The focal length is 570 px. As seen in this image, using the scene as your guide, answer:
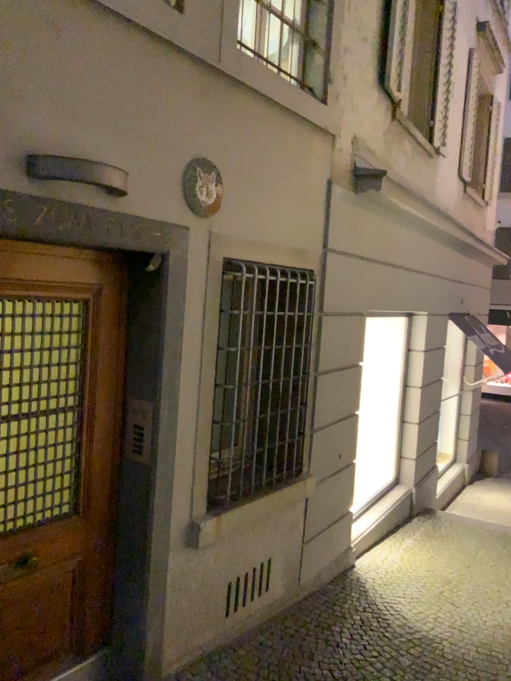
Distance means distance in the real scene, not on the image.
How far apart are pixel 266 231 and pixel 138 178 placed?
1006 mm

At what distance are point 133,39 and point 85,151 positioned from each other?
1.82 ft

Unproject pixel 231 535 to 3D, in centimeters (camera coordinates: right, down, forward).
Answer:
(-13, 117, 330)

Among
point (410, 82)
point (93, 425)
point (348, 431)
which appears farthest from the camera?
point (410, 82)

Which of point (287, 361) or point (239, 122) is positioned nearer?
point (239, 122)

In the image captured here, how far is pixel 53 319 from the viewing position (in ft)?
7.97

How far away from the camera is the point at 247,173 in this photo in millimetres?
3088

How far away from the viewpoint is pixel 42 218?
209 centimetres

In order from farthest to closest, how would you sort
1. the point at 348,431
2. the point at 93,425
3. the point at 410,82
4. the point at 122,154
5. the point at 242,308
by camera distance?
the point at 410,82
the point at 348,431
the point at 242,308
the point at 93,425
the point at 122,154

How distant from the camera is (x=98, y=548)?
2.79 meters

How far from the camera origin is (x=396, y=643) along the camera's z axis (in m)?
3.53

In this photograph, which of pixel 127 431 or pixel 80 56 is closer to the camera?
pixel 80 56

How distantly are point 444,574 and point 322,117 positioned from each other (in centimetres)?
370

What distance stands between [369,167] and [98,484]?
2971 mm

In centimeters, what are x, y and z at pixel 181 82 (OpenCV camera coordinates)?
(-34, -116, 262)

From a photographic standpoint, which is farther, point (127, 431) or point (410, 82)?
point (410, 82)

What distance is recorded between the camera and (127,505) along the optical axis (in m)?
2.76

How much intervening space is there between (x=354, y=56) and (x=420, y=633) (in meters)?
3.98

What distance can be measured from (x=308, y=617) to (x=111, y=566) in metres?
1.58

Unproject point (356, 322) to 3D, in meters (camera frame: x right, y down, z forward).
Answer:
(0.79, -0.09, 4.41)

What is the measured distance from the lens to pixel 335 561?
4480mm

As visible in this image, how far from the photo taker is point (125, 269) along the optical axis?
2.69 meters

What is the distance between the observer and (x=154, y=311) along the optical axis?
267 centimetres
